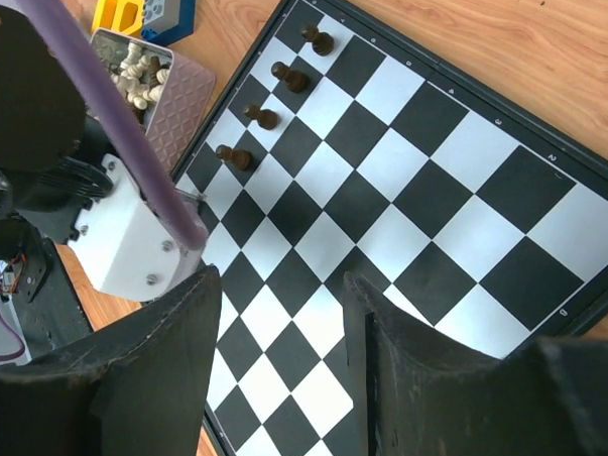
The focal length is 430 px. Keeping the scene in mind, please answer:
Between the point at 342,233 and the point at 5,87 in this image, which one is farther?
the point at 342,233

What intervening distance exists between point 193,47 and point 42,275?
0.356m

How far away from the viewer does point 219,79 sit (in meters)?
0.419

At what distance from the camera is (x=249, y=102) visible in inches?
14.15

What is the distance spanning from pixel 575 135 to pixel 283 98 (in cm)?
19.9

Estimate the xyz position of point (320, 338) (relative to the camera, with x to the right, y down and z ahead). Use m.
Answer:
(0.011, 0.074, 0.290)

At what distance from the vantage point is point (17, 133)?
0.143 meters

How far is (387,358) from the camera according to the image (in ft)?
0.245

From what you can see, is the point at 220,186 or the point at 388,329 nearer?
the point at 388,329

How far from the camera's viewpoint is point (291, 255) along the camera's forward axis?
31.2cm

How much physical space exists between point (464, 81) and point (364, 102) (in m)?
0.067

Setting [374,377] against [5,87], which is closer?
[374,377]

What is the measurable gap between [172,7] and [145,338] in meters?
0.437

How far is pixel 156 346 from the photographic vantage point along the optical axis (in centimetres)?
8.4

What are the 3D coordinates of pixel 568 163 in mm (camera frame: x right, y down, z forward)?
(135, -33, 221)

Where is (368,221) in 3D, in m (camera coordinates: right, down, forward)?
(0.042, -0.004, 0.281)

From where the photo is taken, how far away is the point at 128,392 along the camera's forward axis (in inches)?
2.74

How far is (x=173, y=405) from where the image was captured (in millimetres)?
95

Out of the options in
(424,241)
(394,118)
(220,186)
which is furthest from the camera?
(220,186)

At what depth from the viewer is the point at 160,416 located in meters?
0.086

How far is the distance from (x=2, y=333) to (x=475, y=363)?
0.726 metres

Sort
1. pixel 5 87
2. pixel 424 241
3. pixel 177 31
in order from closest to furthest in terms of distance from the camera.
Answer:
pixel 5 87
pixel 424 241
pixel 177 31

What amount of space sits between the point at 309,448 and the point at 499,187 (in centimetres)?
20.2
